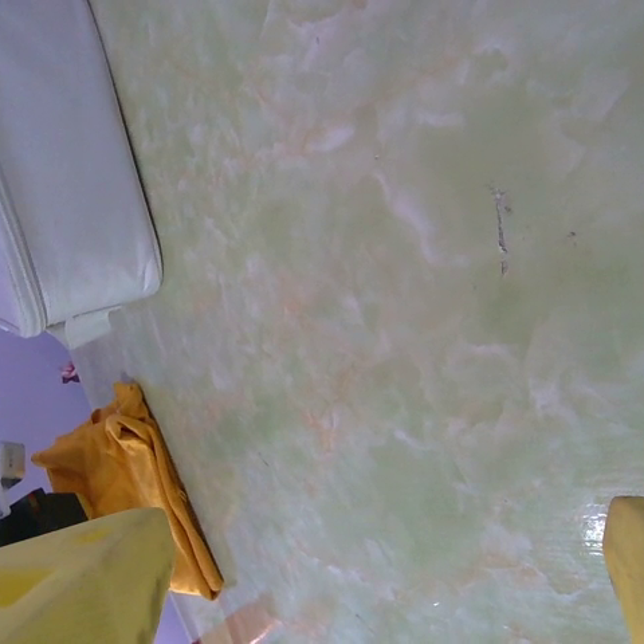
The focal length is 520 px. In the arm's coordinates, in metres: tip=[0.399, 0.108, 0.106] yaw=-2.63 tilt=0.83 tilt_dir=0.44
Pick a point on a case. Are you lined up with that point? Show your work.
Case: pixel (40, 175)
Going straight down, the gripper lands at: (620, 365)
Gap right in the picture ≈ -0.327 m
Gap up in the picture ≈ 0.041 m
Picture right, in the arm's axes = (cos(yaw), sin(yaw)) = (cos(-2.63), sin(-2.63)) = (-0.872, -0.490)
Picture up, in the arm's axes = (-sin(yaw), cos(yaw)) = (0.490, -0.872)
Move = gap right × picture right + gap up × picture up = -0.327 × (-0.872, -0.490) + 0.041 × (0.490, -0.872) = (0.305, 0.124) m
Target = tip + move = (0.399, 0.108) + (0.305, 0.124) = (0.704, 0.232) m
Distance to move = √(0.305² + 0.124²) = 0.329 m
Lined up (within 0.02 m)? 0.329 ≥ 0.02, so no
